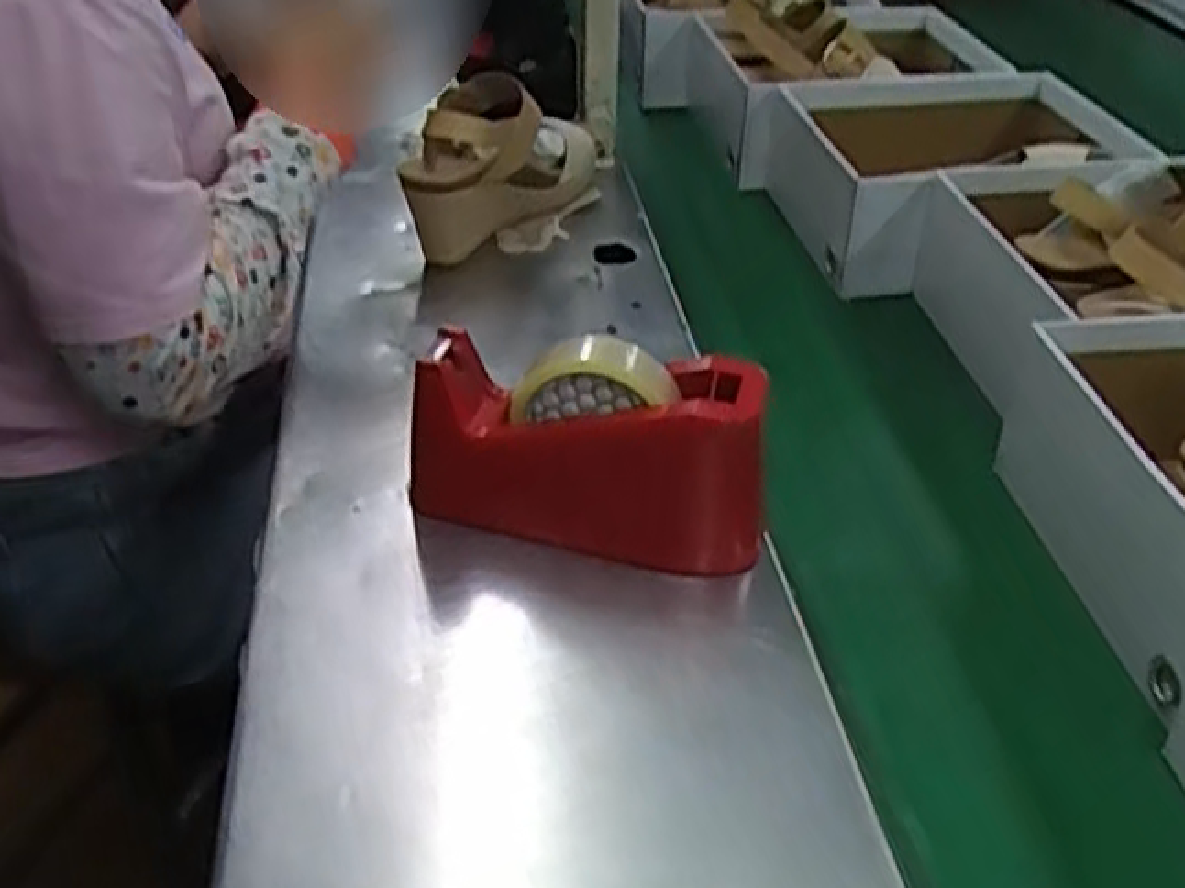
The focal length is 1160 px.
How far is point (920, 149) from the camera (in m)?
0.980
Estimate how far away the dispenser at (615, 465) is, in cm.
67.1
